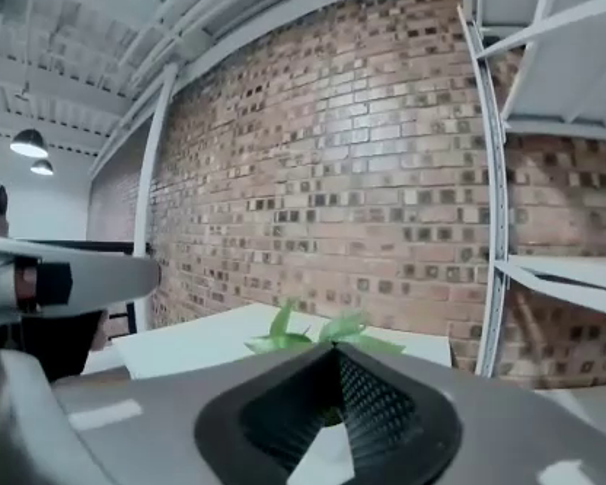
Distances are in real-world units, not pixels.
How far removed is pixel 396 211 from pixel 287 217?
17.67 inches

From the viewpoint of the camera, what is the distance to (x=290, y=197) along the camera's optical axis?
918mm

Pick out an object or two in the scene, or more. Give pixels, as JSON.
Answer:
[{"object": "leaves", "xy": [340, 325]}]

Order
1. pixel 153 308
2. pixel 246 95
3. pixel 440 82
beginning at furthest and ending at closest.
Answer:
pixel 153 308
pixel 246 95
pixel 440 82

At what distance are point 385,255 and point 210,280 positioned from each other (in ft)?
3.226

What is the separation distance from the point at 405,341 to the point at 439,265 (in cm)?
25.5

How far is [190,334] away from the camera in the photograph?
630mm

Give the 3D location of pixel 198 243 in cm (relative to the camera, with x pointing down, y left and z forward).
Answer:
(1.2, 63.4, 131.0)

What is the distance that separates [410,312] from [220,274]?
952 millimetres

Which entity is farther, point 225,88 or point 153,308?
point 153,308

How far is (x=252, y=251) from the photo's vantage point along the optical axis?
103.7cm

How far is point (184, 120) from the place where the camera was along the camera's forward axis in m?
1.551

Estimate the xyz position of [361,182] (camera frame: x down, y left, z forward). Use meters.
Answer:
(-0.213, -0.206, 0.742)

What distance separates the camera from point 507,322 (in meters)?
0.470

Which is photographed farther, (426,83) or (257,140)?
(257,140)

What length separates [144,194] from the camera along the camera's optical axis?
5.375ft

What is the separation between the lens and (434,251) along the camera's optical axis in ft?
1.983

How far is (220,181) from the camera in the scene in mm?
1202
